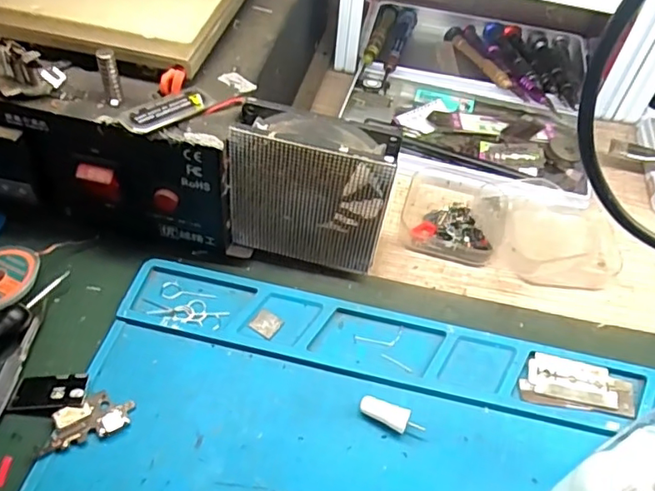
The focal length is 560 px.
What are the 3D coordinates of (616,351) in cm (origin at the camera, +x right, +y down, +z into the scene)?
(15.3, 5.6, 29.9)

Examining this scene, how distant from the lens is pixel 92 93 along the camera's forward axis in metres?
0.271

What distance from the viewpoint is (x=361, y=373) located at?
0.925ft

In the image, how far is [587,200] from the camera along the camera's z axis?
0.363 metres

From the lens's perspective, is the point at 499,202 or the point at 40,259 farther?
the point at 499,202

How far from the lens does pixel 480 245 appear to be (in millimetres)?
334

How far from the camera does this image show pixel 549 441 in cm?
26.7

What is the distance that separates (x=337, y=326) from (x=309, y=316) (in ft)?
0.052

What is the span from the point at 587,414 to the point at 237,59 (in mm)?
253

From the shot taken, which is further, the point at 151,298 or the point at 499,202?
the point at 499,202

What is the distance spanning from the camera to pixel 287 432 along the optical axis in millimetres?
259

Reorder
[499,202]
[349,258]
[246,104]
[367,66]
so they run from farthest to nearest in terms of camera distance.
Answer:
[367,66] > [499,202] > [349,258] > [246,104]

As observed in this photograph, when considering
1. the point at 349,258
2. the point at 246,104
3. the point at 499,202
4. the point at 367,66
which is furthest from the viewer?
the point at 367,66

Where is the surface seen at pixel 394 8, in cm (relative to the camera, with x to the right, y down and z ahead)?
(5.8, -20.6, 48.9)

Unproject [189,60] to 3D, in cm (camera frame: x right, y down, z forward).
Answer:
(-6.6, -8.8, 26.9)

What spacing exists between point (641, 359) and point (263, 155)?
22.3 centimetres

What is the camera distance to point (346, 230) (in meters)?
0.298

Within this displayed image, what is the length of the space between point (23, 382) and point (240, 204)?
0.439 feet

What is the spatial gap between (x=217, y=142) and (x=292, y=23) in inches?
5.16

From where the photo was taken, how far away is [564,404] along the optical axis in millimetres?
279

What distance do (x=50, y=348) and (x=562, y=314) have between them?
0.891ft

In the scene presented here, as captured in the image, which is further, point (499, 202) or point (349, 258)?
point (499, 202)

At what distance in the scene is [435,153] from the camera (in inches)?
15.59
